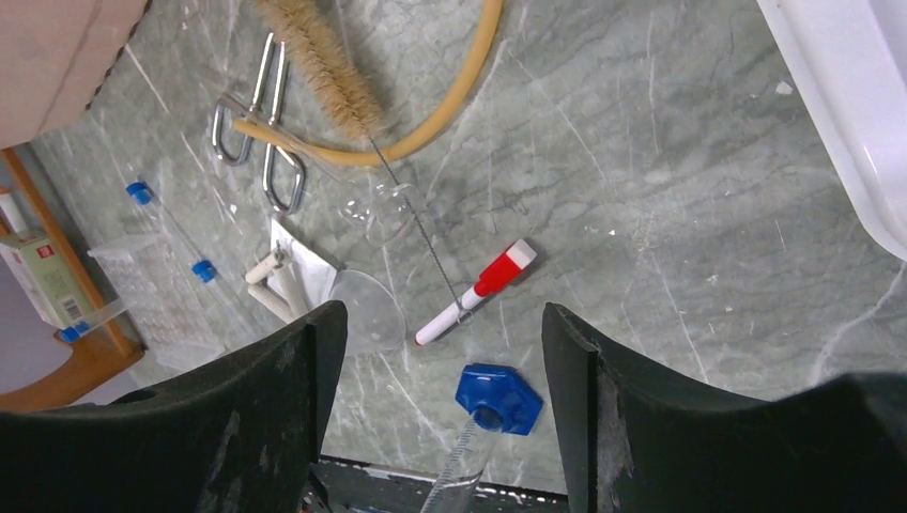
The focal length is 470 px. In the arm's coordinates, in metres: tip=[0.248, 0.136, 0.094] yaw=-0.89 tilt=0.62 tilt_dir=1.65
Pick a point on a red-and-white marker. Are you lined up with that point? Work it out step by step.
Red-and-white marker: pixel (476, 294)
Where the gripper would land, going straight down: (545, 212)
Offset right in the image ≈ -0.030 m
Offset up in the image ≈ -0.051 m
Image right, in the arm's axes = (cos(yaw), sin(yaw)) = (cos(-0.89), sin(-0.89)) = (0.629, -0.777)
Image up, in the arm's axes = (-sin(yaw), cos(yaw)) = (0.777, 0.629)
Move = offset right × image right + offset up × image up = -0.030 × (0.629, -0.777) + (-0.051) × (0.777, 0.629) = (-0.058, -0.009) m
Target = tip + move = (0.248, 0.136) + (-0.058, -0.009) = (0.190, 0.127) m
Distance to move = √((-0.058)² + (-0.009)²) = 0.059 m
Lined up (within 0.02 m)? 0.059 ≥ 0.02, so no
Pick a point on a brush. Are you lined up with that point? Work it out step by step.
Brush: pixel (322, 64)
Where the gripper would land, going straight down: (545, 212)
Offset right in the image ≈ -0.105 m
Offset up in the image ≈ 0.059 m
Image right, in the arm's axes = (cos(yaw), sin(yaw)) = (cos(-0.89), sin(-0.89)) = (0.629, -0.777)
Image up, in the arm's axes = (-sin(yaw), cos(yaw)) = (0.777, 0.629)
Move = offset right × image right + offset up × image up = -0.105 × (0.629, -0.777) + 0.059 × (0.777, 0.629) = (-0.020, 0.119) m
Target = tip + move = (0.248, 0.136) + (-0.020, 0.119) = (0.228, 0.255) m
Distance to move = √((-0.020)² + 0.119²) = 0.121 m
Lined up (within 0.02 m)? 0.121 ≥ 0.02, so no
